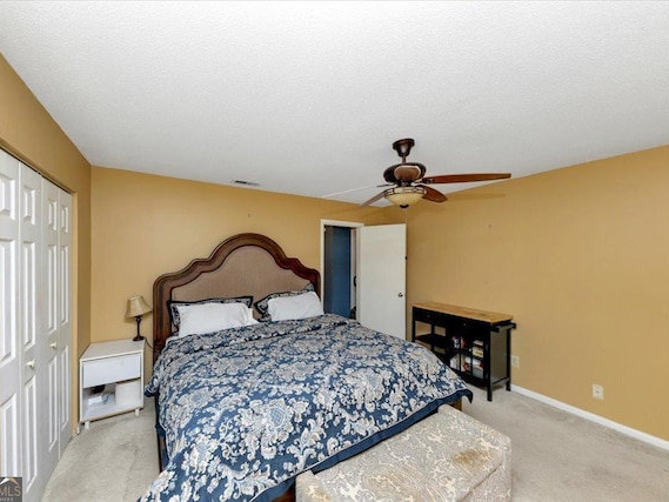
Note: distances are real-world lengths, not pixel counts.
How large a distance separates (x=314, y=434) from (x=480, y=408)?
2.11 meters

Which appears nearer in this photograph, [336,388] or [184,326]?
[336,388]

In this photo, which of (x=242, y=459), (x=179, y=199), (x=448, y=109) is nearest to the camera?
(x=242, y=459)

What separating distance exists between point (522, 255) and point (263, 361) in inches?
115

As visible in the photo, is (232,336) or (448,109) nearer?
(448,109)

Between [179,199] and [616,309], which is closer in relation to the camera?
[616,309]

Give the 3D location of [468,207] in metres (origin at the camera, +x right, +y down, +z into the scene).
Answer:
(1.69, -0.55, 3.85)

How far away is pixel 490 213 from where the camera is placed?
3.63 m

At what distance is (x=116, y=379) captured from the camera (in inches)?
97.2

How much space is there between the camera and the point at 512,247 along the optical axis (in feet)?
11.2

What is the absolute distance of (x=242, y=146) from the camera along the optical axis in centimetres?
233

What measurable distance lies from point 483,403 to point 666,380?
4.51 ft

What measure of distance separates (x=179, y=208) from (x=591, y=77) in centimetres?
349

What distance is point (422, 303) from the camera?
165 inches

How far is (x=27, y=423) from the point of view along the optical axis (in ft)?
5.06

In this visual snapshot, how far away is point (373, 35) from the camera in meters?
1.19

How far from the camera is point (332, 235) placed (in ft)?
18.9

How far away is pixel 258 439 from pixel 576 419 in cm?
301

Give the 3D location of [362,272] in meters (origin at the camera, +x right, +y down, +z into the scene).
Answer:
(0.44, 0.34, 4.85)

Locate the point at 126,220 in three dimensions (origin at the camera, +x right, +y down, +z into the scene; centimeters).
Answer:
(-214, -31, 294)

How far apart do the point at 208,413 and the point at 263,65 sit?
1741 mm

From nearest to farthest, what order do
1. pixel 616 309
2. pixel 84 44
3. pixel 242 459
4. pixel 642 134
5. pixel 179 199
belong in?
pixel 84 44
pixel 242 459
pixel 642 134
pixel 616 309
pixel 179 199

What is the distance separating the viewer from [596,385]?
110 inches
